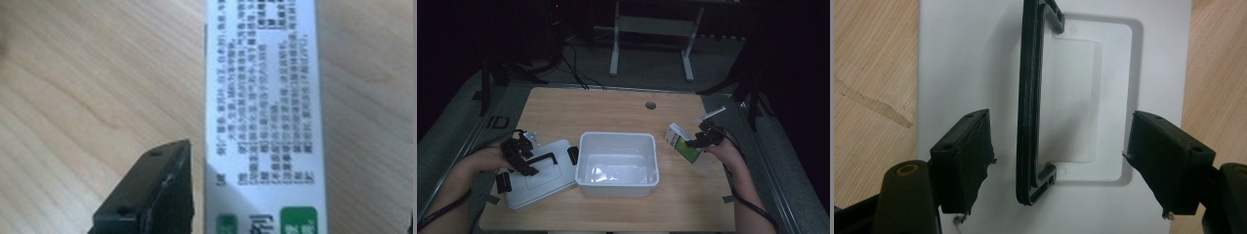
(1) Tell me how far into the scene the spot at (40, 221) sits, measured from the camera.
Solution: From the look of it, the spot at (40, 221) is 19.0 centimeters from the camera.
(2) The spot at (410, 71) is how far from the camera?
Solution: The depth of the spot at (410, 71) is 18.3 centimeters.
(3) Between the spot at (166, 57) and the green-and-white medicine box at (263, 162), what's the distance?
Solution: Between the spot at (166, 57) and the green-and-white medicine box at (263, 162), the distance is 12.3 centimeters.
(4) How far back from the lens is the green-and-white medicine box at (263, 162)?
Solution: In this image, the depth of the green-and-white medicine box at (263, 162) is roughly 9.1 centimeters.
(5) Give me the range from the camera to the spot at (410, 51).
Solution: The distance from the camera to the spot at (410, 51) comes out to 18.6 centimeters.
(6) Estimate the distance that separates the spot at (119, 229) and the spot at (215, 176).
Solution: The distance from the spot at (119, 229) to the spot at (215, 176) is 2.9 centimeters.
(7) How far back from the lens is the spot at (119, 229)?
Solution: Along the camera's viewing axis, the spot at (119, 229) is 6.9 centimeters out.
